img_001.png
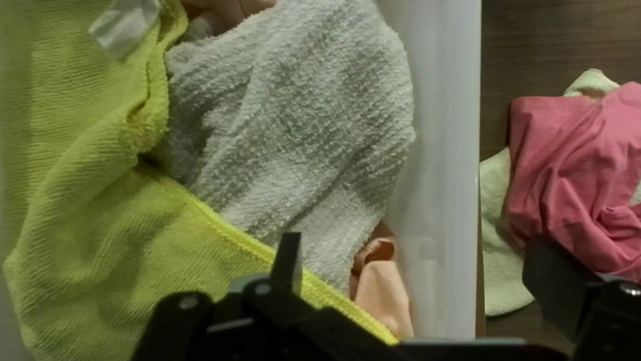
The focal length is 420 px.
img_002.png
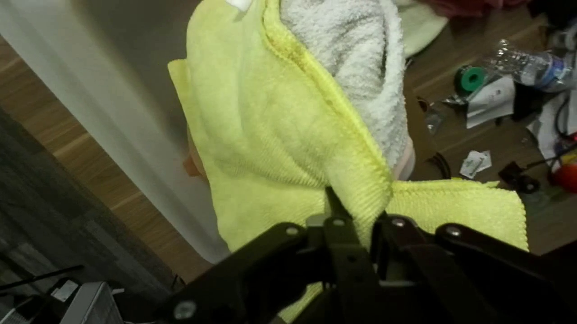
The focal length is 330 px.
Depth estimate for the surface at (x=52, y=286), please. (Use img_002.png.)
The surface at (x=52, y=286) appears at a camera distance of 174.2 centimeters.
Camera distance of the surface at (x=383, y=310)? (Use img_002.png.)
The camera is separated from the surface at (x=383, y=310) by 7.6 centimeters.
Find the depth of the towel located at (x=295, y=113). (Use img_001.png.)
The towel located at (x=295, y=113) sits 19.0 centimeters from the camera.
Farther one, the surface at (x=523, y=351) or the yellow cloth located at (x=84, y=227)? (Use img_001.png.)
Depth comparison of the surface at (x=523, y=351) and the yellow cloth located at (x=84, y=227): the farther is the yellow cloth located at (x=84, y=227).
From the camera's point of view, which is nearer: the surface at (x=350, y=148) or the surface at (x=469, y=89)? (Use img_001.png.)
The nearer to the camera, of the surface at (x=350, y=148) and the surface at (x=469, y=89), is the surface at (x=469, y=89).
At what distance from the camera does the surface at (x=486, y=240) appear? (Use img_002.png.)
The distance from the camera to the surface at (x=486, y=240) is 11.5 centimeters.
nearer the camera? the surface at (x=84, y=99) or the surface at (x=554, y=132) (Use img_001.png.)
Looking at the surface at (x=84, y=99) and the surface at (x=554, y=132), the camera sits closer to the surface at (x=84, y=99).
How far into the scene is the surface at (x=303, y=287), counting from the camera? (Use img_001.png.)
The distance from the camera to the surface at (x=303, y=287) is 19.9 centimeters.
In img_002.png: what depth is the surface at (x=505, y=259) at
By my estimate, the surface at (x=505, y=259) is 10.4 centimeters from the camera.
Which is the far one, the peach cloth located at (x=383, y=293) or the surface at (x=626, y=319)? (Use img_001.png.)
Ranking the peach cloth located at (x=383, y=293) and the surface at (x=626, y=319) by depth, the farther comes out as the peach cloth located at (x=383, y=293).
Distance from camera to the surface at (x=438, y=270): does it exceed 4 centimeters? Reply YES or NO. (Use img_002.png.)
YES
